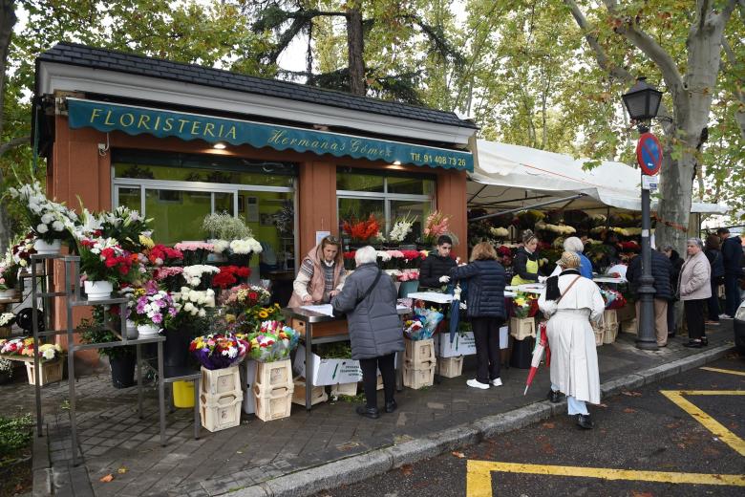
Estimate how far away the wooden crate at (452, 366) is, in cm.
636.7
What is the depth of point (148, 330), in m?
4.188
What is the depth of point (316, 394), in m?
5.266
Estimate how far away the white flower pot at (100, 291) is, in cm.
396.1
